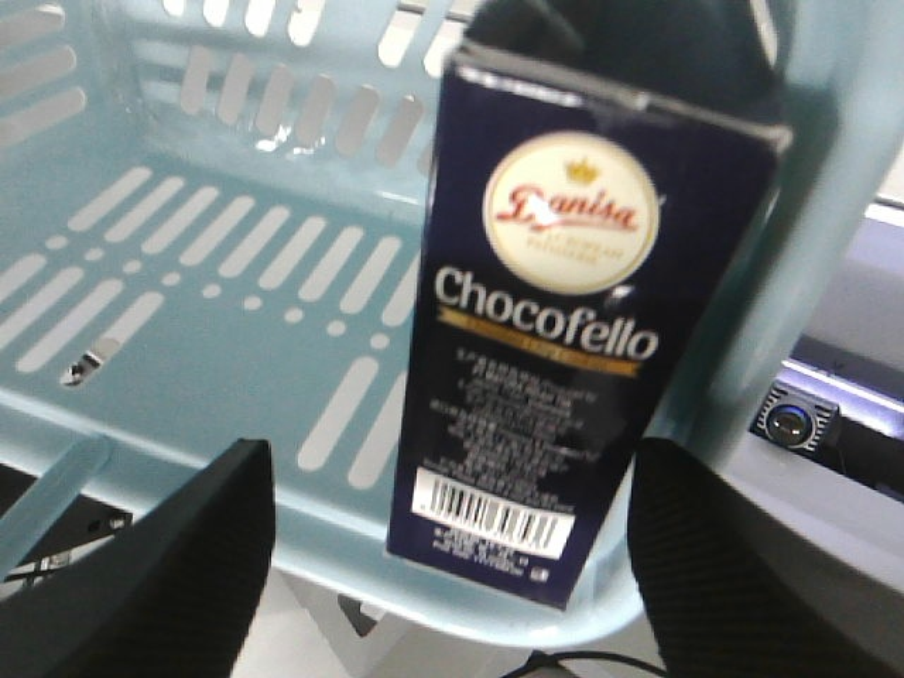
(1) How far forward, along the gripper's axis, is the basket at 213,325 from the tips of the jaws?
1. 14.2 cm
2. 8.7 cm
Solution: 1.
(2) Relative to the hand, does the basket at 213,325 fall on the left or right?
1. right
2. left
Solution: 2.
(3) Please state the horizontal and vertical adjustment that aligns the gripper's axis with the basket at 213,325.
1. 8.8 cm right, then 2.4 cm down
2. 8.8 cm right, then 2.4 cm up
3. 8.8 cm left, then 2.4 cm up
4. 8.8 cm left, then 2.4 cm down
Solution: 4.
